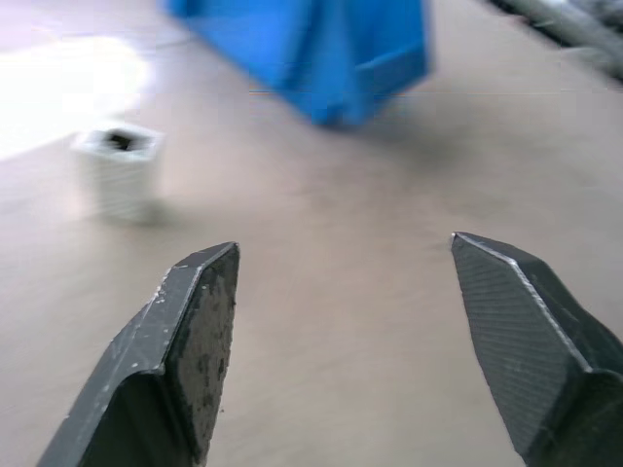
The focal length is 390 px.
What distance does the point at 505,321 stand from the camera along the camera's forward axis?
0.075 meters

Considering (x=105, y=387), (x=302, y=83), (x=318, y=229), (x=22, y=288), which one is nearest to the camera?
(x=105, y=387)

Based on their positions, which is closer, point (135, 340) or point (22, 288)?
point (135, 340)

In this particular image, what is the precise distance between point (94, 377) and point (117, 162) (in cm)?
10.7

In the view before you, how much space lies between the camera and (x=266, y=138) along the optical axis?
0.214 m

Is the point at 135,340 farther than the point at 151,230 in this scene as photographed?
No

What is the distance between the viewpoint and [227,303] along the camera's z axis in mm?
87

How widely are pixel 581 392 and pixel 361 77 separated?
0.183 meters

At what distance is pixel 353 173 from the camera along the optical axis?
0.215m

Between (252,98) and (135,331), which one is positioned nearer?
(135,331)

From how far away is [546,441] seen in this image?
0.063 meters

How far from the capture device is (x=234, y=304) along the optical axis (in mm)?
93

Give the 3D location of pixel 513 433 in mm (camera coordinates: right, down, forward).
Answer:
(38, 38, 71)

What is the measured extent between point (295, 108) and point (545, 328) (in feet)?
0.664

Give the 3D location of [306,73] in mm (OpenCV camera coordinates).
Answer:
(-3, -92, 218)

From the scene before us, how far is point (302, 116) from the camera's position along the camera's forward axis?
0.236 metres

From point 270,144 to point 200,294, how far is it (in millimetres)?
154

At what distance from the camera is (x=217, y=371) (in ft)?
0.257

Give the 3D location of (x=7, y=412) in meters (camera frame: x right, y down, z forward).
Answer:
(-0.086, 0.050, 0.107)

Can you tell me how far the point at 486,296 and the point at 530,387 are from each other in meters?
0.021

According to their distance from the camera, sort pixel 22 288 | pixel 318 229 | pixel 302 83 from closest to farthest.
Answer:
pixel 22 288, pixel 318 229, pixel 302 83

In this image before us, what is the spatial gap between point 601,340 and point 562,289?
0.037 feet

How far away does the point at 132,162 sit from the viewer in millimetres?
144
